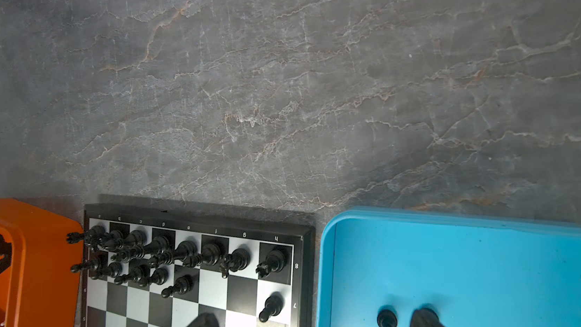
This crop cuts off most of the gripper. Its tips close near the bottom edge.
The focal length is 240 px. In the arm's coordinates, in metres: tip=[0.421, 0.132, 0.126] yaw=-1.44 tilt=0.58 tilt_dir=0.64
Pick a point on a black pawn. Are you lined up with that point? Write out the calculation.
Black pawn: pixel (386, 322)
Spot straight below the gripper: (350, 256)
Offset right in the image: about 0.029 m
Offset up in the image: about -0.043 m
Image right, in the arm's axes = (cos(yaw), sin(yaw)) = (cos(-1.44), sin(-1.44)) = (0.130, -0.991)
Image up, in the arm's axes = (-sin(yaw), cos(yaw)) = (0.991, 0.130)
Move = offset right * image right + offset up * image up = 0.029 * (0.130, -0.991) + (-0.043) * (0.991, 0.130) = (-0.039, -0.034) m
Target = tip + move = (0.421, 0.132) + (-0.039, -0.034) = (0.382, 0.098) m
Length of the move = sqrt((-0.039)^2 + (-0.034)^2) = 0.052 m
Lined up (within 0.02 m)? 0.052 >= 0.02, so no
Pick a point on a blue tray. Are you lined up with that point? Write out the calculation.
Blue tray: pixel (494, 289)
Spot straight below the gripper: (350, 256)
Offset right in the image: about 0.104 m
Offset up in the image: about -0.016 m
Image right, in the arm's axes = (cos(yaw), sin(yaw)) = (cos(-1.44), sin(-1.44)) = (0.130, -0.991)
Image up, in the arm's axes = (-sin(yaw), cos(yaw)) = (0.991, 0.130)
Move = offset right * image right + offset up * image up = 0.104 * (0.130, -0.991) + (-0.016) * (0.991, 0.130) = (-0.002, -0.105) m
Target = tip + move = (0.421, 0.132) + (-0.002, -0.105) = (0.419, 0.027) m
Length of the move = sqrt((-0.002)^2 + (-0.105)^2) = 0.105 m
Lined up (within 0.02 m)? 0.105 >= 0.02, so no
